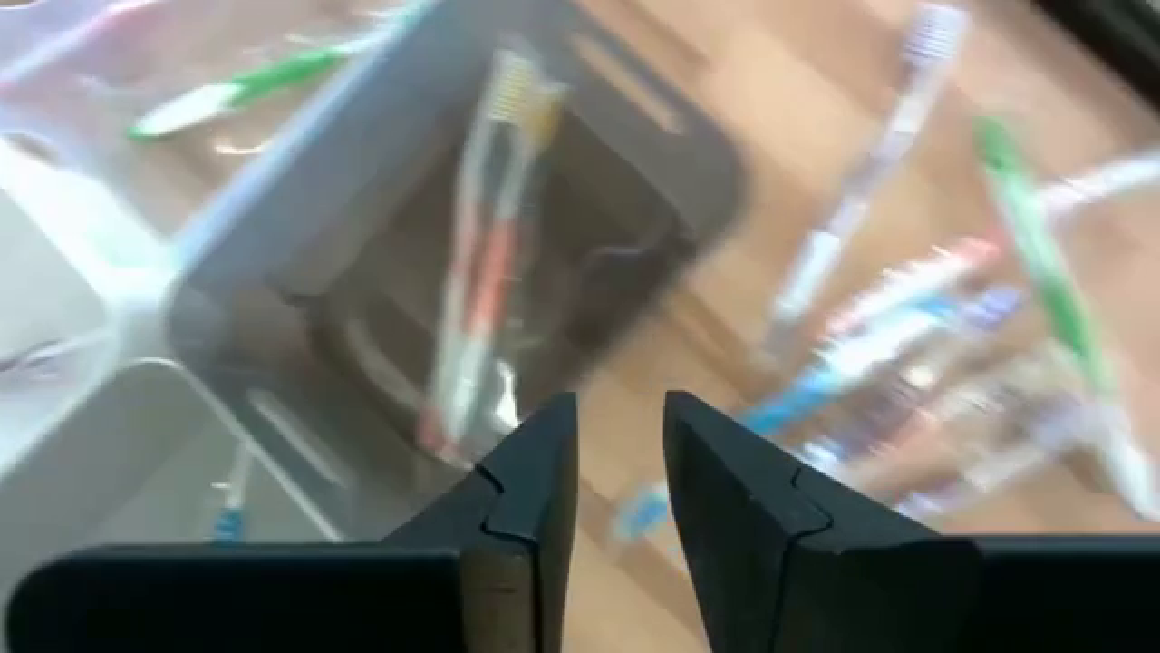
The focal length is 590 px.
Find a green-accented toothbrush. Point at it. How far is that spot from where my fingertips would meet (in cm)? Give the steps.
Where the fingertips would meet: pixel (633, 426), depth ~ 10.9 cm
Green-accented toothbrush: pixel (1008, 180), depth ~ 28.6 cm
Forward = object depth - fingertip depth = 28.6 - 10.9 = 17.7 cm
Right of the fingertips ~ 20.1 cm
Down from the fingertips ~ -8.9 cm
Distance = sqrt(forward**2 + right**2 + down**2) = sqrt(17.7**2 + 20.1**2 + (-8.9)**2) = 28.2 cm
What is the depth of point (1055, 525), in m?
0.281
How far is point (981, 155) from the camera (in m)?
0.288
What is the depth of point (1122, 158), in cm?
28.4
